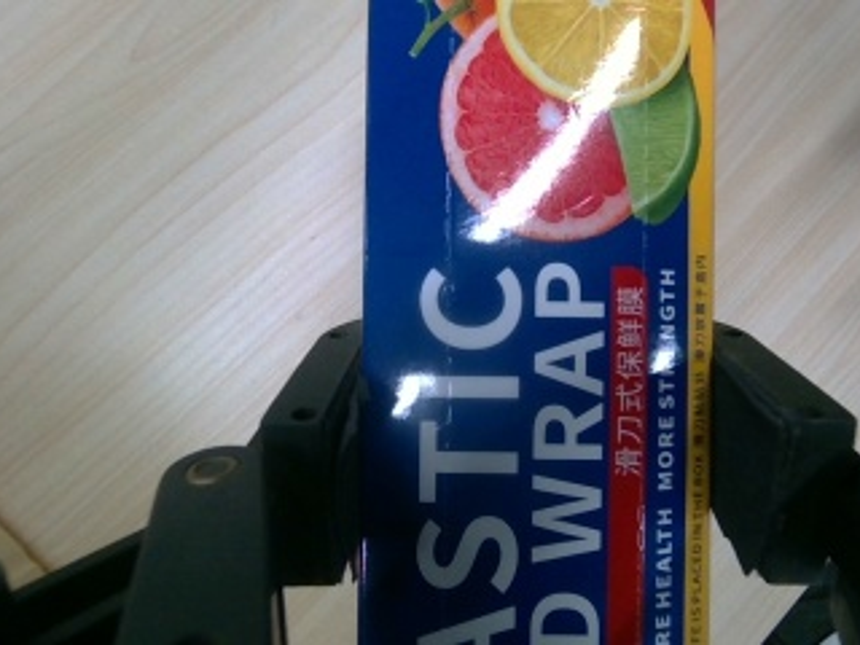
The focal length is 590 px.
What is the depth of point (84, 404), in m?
0.248
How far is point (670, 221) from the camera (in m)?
0.086
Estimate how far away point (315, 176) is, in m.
0.268
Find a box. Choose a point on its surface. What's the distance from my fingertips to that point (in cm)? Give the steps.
Where the fingertips would meet: pixel (520, 361), depth ≈ 11.4 cm
Box: pixel (538, 259), depth ≈ 8.5 cm
Ahead = object depth − fingertip depth = 8.5 − 11.4 = -2.9 cm
Right of the fingertips ≈ 0.0 cm
Down from the fingertips ≈ -1.7 cm
Distance = √(ahead² + right² + down²) = √((-2.9)² + 0.0² + (-1.7)²) = 3.4 cm
